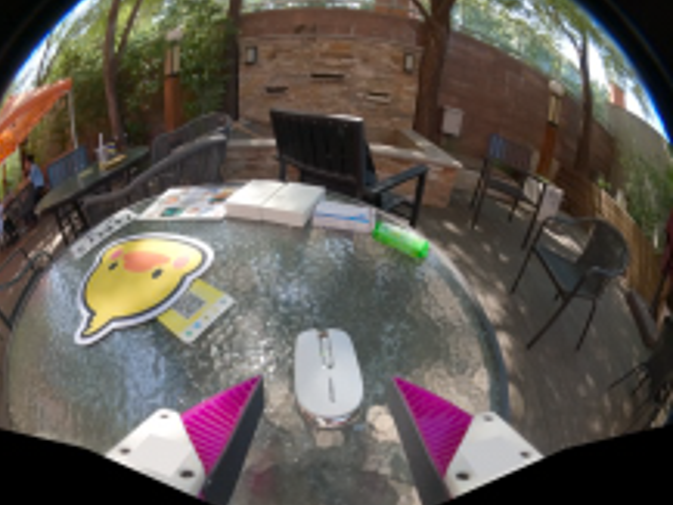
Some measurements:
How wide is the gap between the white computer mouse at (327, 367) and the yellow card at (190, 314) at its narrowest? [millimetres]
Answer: 97mm
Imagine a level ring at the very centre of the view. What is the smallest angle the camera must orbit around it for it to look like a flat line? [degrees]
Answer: 35°
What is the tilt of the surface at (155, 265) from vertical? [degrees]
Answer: 90°
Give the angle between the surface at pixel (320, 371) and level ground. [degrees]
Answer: 6°
